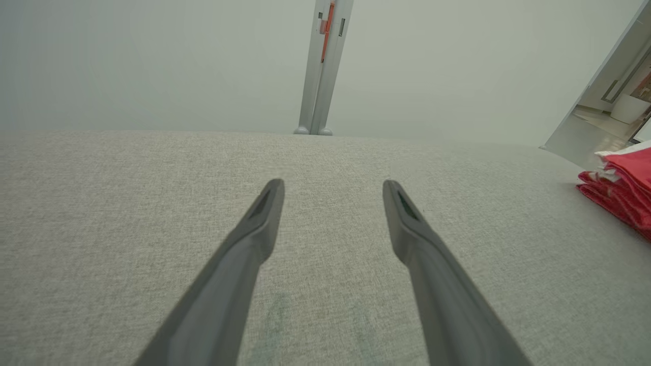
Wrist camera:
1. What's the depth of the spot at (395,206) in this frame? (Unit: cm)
8.7 cm.
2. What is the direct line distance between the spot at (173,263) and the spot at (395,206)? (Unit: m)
0.141 m.
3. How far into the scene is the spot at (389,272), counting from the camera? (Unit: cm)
17.4 cm.
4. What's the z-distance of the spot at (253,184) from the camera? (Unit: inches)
8.8 in.
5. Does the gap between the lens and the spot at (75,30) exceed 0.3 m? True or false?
True.
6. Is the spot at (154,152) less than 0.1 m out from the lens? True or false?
False.
